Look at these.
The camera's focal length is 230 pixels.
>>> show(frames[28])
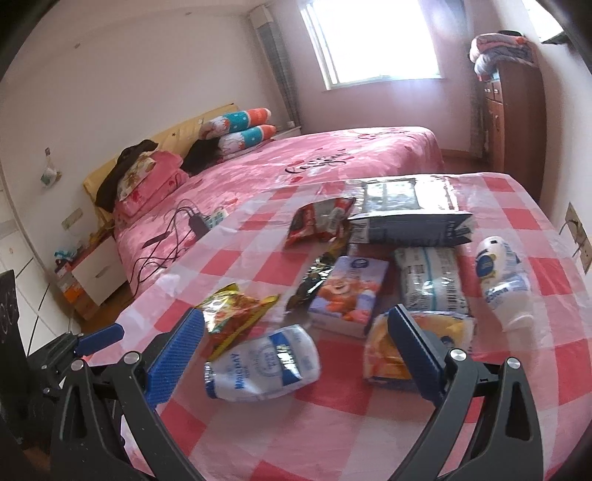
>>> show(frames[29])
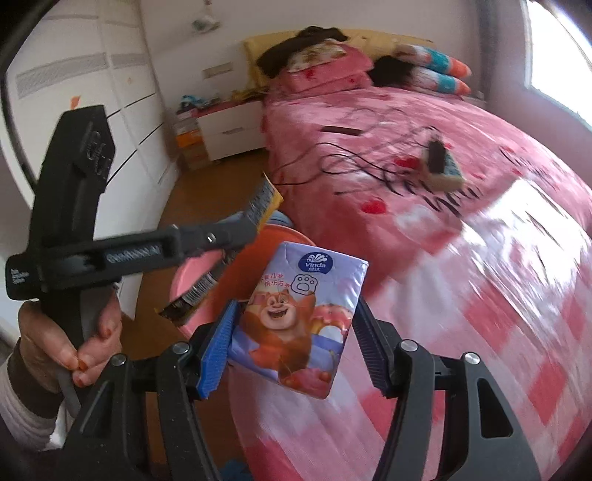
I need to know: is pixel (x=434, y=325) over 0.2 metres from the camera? no
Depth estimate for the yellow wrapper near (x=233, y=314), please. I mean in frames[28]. I'd estimate 0.19 metres.
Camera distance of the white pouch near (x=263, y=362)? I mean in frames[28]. 0.15 metres or so.
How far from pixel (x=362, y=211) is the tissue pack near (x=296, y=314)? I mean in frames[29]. Roughly 0.31 metres.
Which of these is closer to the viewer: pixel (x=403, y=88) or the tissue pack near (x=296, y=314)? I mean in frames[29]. Pretty sure it's the tissue pack near (x=296, y=314).
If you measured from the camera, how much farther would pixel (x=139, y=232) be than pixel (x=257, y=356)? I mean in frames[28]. Looks like 0.88 metres.
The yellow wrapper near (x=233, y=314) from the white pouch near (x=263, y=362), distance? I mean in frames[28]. I'd say 0.05 metres.
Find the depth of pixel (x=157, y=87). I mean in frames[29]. The camera is 1.35 metres from pixel (x=157, y=87).
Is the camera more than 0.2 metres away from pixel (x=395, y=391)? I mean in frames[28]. no
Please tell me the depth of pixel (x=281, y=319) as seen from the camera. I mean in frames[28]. Roughly 0.21 metres.
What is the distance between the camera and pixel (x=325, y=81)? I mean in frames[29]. The camera is 1.20 metres from pixel (x=325, y=81).
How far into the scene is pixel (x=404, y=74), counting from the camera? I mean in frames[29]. Its depth is about 1.34 metres.
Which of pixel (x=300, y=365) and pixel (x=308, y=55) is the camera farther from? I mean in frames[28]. The more distant is pixel (x=308, y=55).
